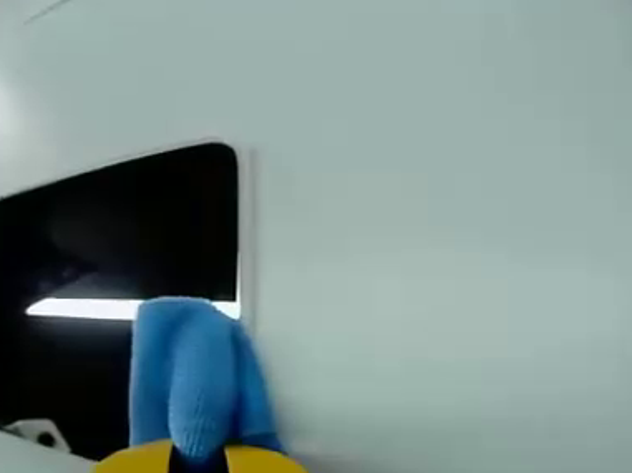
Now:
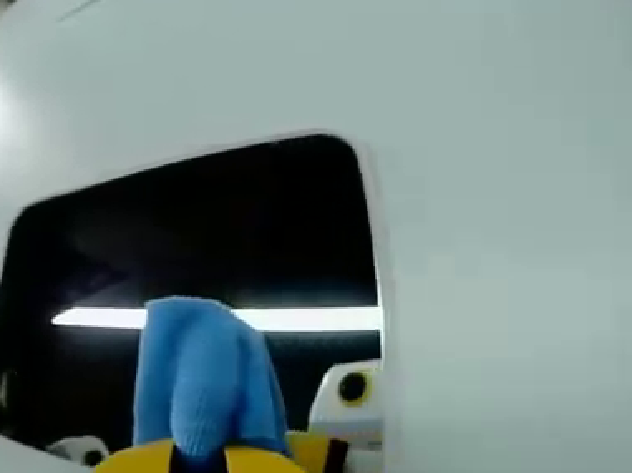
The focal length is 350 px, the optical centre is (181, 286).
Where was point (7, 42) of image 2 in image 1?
out of view
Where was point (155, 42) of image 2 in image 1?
[116, 47]
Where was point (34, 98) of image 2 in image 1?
[5, 98]
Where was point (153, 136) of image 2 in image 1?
[101, 143]
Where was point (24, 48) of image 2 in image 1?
[2, 45]
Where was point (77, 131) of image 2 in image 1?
[38, 134]
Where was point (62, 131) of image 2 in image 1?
[26, 133]
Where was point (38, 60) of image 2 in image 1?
[13, 58]
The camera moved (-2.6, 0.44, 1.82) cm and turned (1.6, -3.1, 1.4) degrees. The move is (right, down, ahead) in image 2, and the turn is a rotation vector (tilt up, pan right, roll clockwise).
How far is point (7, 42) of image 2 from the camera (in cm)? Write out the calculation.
In image 1: out of view, so can't triangulate
Depth by eye ≈ 49.3 cm
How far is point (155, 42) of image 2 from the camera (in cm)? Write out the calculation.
In image 1: (116, 47)
Lens distortion: too large to triangulate
Depth by eye ≈ 23.9 cm
